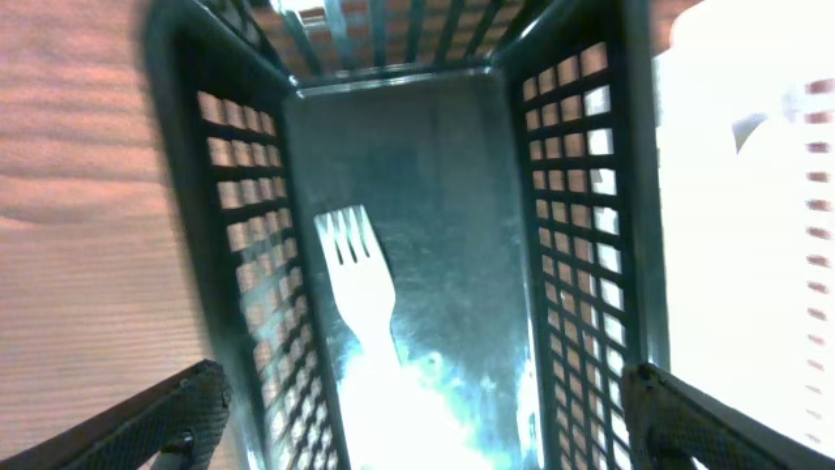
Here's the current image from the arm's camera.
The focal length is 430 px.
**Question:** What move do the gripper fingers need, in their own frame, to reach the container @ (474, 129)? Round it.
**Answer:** The move is 2cm to the right, 3cm up and 12cm forward.

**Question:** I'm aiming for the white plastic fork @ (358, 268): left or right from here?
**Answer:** Left, that's it.

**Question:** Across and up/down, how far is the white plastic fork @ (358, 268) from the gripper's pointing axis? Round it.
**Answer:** To line the gripper up with the white plastic fork @ (358, 268) in its own frame, it should move 3cm to the left and 3cm down.

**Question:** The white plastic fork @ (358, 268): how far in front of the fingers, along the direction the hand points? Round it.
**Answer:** Approx. 10cm.

